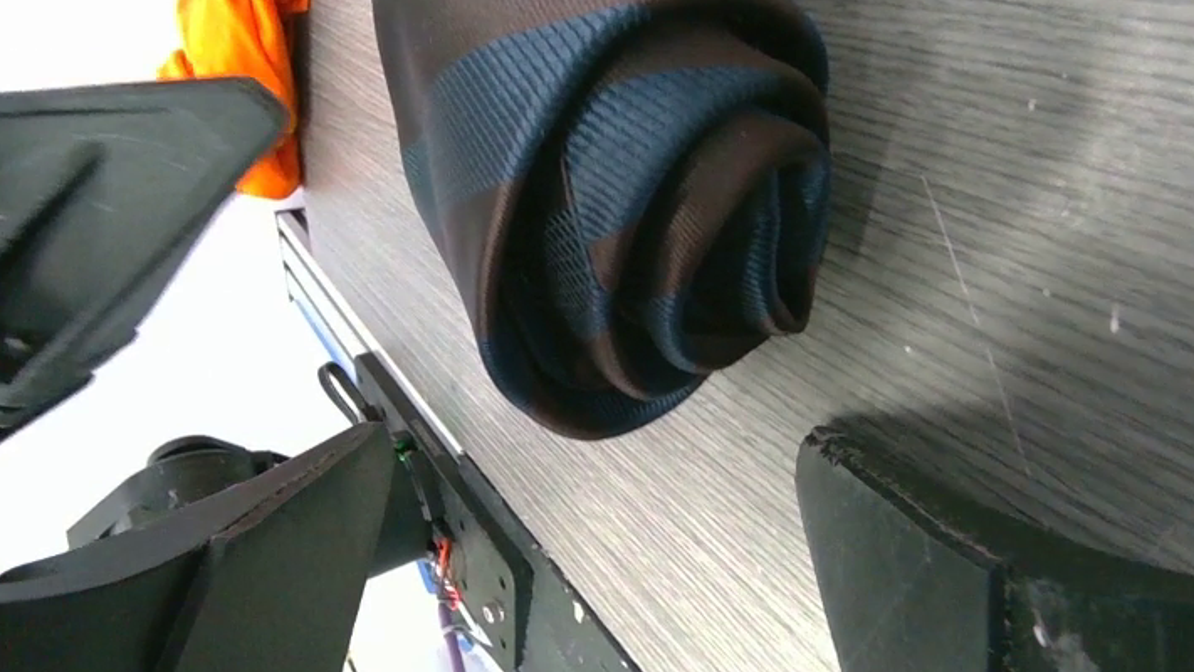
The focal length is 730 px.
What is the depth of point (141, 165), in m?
0.151
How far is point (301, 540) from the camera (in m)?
0.108
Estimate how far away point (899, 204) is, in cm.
12.0
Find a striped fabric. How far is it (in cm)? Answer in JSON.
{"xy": [605, 68], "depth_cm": 8.9}
